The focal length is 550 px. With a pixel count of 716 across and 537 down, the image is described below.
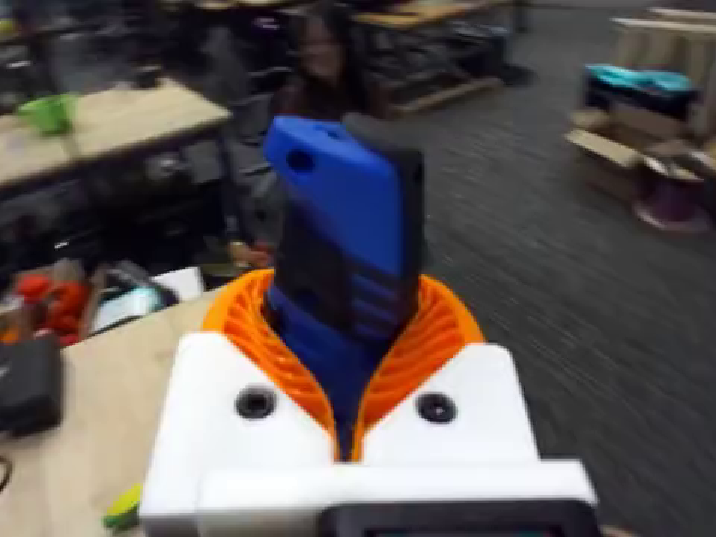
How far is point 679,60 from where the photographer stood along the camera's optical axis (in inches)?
98.89

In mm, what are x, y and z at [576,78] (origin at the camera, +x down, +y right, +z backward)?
(-1543, 1762, -4492)

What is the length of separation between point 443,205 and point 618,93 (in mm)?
1007

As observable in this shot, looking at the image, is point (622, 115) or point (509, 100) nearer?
point (622, 115)

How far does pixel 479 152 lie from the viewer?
11.129 ft

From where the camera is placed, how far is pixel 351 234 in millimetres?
161

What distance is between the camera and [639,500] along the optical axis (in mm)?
1436

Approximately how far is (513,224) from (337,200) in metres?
2.58

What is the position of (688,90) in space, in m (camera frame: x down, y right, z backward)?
(-0.791, 1.459, -2.483)

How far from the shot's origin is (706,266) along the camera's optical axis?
2.27 meters

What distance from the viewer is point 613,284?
2.20 metres

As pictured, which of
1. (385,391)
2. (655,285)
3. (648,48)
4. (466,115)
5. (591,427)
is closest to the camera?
(385,391)

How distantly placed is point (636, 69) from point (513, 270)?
50.65 inches

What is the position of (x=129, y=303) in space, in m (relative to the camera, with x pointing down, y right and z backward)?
(0.075, -0.488, -1.138)

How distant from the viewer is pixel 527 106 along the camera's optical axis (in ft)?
13.20

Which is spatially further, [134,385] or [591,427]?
[591,427]

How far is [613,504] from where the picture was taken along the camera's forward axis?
142.6 centimetres

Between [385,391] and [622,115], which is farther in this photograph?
[622,115]

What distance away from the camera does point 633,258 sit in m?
2.33

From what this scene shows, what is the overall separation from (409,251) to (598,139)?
289.4cm

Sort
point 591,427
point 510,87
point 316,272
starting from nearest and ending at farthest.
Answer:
point 316,272 → point 591,427 → point 510,87

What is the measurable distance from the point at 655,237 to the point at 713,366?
0.80 meters

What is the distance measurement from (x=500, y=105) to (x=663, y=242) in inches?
77.75
